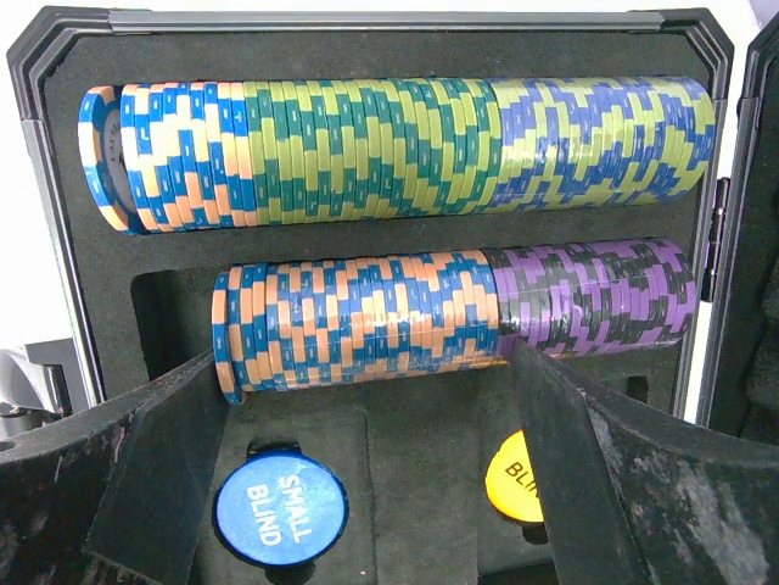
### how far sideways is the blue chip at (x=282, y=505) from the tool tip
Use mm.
left 36

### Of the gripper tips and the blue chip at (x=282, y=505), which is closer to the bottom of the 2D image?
the blue chip at (x=282, y=505)

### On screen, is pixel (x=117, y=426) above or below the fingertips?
below

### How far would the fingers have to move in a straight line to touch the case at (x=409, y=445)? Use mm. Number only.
41

